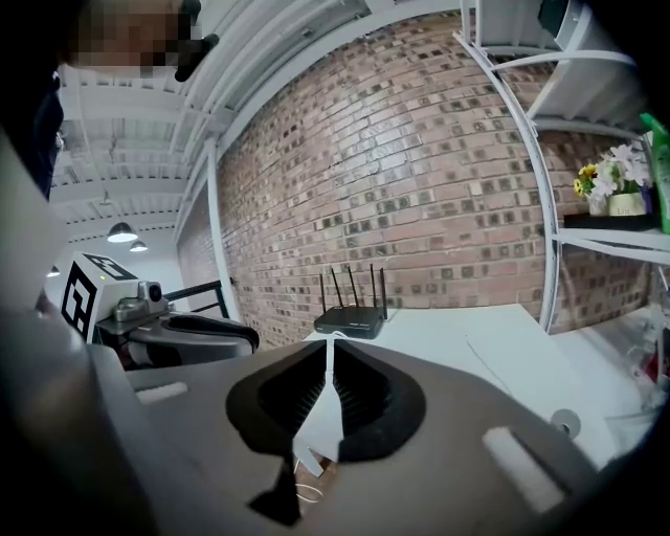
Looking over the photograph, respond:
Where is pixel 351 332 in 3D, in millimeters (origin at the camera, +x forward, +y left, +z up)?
(509, -60, -232)

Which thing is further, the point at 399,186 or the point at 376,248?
the point at 376,248

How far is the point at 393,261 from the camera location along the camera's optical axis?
64.1 cm

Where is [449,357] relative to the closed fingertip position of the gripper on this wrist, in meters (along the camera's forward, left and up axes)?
(0.204, -0.299, -0.182)

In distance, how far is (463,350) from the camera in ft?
1.031

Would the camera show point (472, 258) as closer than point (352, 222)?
Yes

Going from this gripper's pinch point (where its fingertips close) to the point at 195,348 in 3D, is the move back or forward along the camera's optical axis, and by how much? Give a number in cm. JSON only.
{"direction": "back", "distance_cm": 2.2}

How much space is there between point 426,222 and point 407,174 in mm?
204

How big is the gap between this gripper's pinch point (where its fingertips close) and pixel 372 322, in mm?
446

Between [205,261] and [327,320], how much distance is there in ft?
8.317

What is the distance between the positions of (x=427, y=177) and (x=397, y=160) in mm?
141

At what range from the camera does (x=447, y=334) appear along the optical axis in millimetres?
399

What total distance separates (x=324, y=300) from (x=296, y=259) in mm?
362

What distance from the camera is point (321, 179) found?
748 mm

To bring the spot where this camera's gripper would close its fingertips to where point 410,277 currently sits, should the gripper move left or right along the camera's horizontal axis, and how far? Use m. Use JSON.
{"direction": "right", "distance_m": 0.325}

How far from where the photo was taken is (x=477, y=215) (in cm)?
43.2

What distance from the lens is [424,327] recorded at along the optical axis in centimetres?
47.5

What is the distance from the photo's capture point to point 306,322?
3.297ft

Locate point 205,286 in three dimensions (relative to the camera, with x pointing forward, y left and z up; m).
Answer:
(1.297, 1.256, -0.218)

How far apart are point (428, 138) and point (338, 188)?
1.454 feet

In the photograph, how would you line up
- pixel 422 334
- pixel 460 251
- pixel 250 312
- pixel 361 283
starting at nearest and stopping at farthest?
pixel 422 334, pixel 460 251, pixel 361 283, pixel 250 312

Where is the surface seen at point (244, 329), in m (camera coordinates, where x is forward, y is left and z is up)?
(0.141, 0.090, -0.066)

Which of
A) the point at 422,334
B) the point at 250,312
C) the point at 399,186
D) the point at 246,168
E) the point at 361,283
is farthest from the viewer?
the point at 250,312

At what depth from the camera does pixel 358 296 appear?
2.499 ft

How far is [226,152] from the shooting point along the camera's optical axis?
1.273 metres

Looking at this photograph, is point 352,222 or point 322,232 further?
point 322,232

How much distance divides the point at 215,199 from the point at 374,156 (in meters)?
1.476
